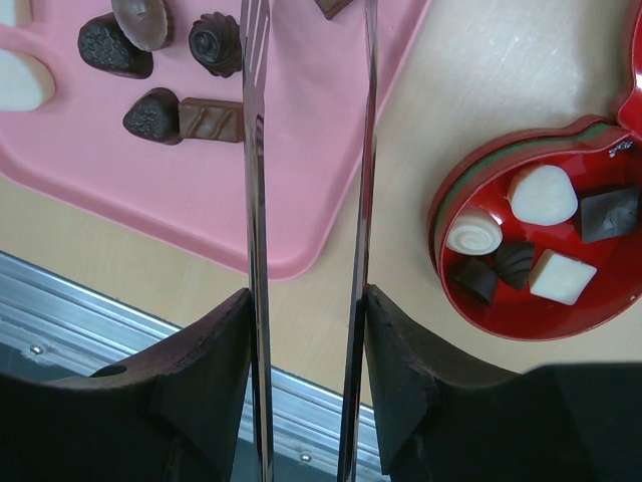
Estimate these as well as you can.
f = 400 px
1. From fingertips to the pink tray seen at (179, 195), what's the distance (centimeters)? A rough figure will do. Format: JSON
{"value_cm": 14}
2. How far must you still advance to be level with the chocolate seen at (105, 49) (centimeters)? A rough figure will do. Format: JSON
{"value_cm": 12}
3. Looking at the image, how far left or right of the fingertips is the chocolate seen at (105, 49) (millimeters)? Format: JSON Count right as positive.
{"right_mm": -101}
